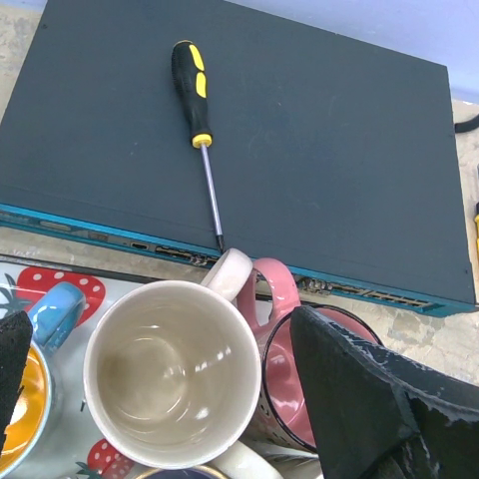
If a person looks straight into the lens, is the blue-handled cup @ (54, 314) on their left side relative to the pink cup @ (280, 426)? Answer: No
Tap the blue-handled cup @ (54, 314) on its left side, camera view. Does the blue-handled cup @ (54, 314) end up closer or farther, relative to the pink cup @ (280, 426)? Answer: Closer
